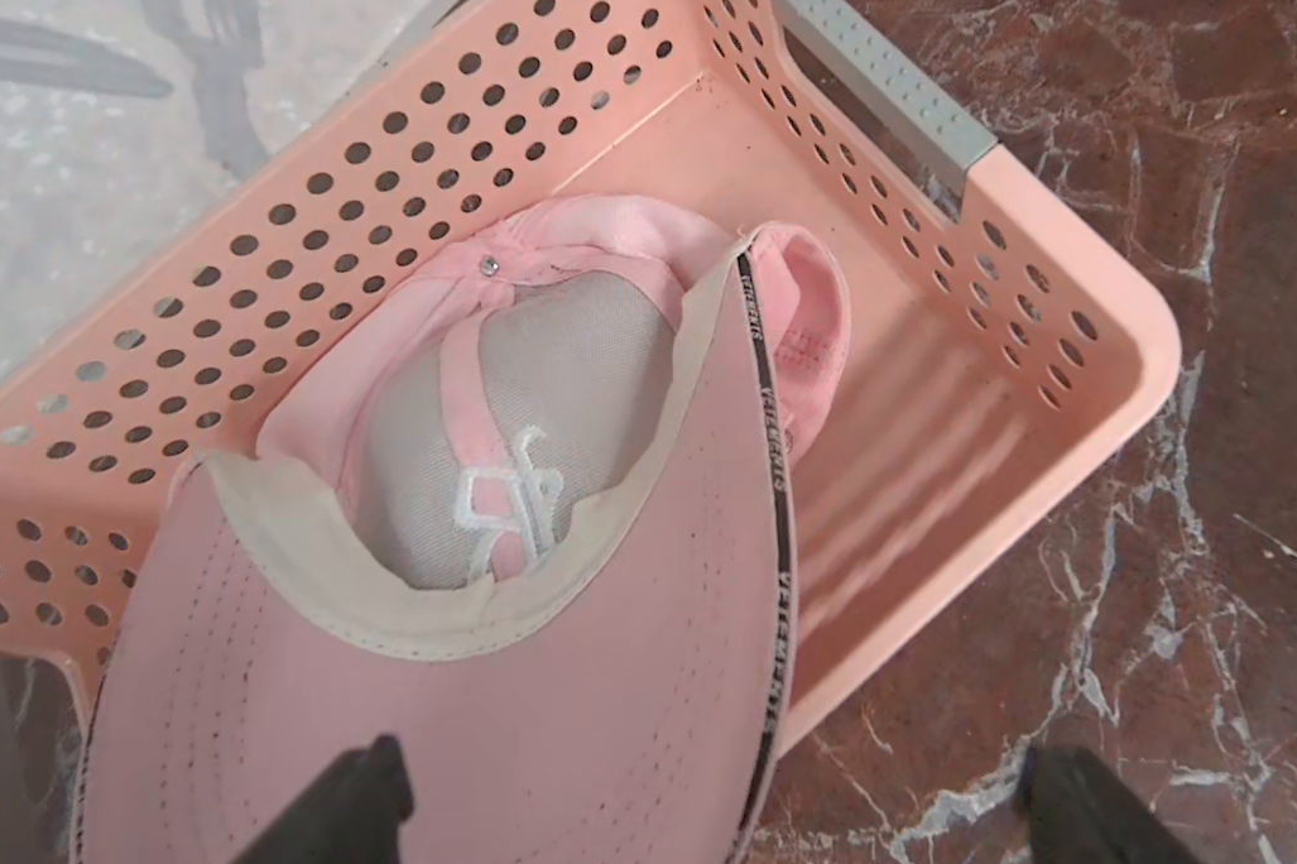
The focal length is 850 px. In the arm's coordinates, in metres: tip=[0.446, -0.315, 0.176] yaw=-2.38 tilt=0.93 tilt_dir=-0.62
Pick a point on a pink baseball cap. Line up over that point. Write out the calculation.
Pink baseball cap: pixel (485, 579)
Going straight down, the gripper lands at: (855, 755)
Offset right in the picture ≈ -0.092 m
Offset up in the picture ≈ 0.042 m
Picture right, in the arm's axes = (cos(yaw), sin(yaw)) = (cos(-2.38), sin(-2.38)) = (-0.724, -0.690)
Picture up, in the arm's axes = (-sin(yaw), cos(yaw)) = (0.690, -0.724)
Move = offset right × picture right + offset up × picture up = -0.092 × (-0.724, -0.690) + 0.042 × (0.690, -0.724) = (0.096, 0.033) m
Target = tip + move = (0.446, -0.315) + (0.096, 0.033) = (0.542, -0.282) m
Length of the move = √(0.096² + 0.033²) = 0.102 m
Already lined up (within 0.02 m)? 0.102 ≥ 0.02, so no
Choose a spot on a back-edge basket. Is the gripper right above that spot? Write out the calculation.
Back-edge basket: pixel (1161, 342)
Going straight down, the gripper lands at: (855, 755)
Offset right in the picture ≈ 0.077 m
Offset up in the picture ≈ 0.074 m
Picture right, in the arm's axes = (cos(yaw), sin(yaw)) = (cos(-2.38), sin(-2.38)) = (-0.724, -0.690)
Picture up, in the arm's axes = (-sin(yaw), cos(yaw)) = (0.690, -0.724)
Move = offset right × picture right + offset up × picture up = 0.077 × (-0.724, -0.690) + 0.074 × (0.690, -0.724) = (-0.005, -0.107) m
Target = tip + move = (0.446, -0.315) + (-0.005, -0.107) = (0.441, -0.422) m
Length of the move = √((-0.005)² + (-0.107)²) = 0.107 m
Lined up (within 0.02 m)? 0.107 ≥ 0.02, so no
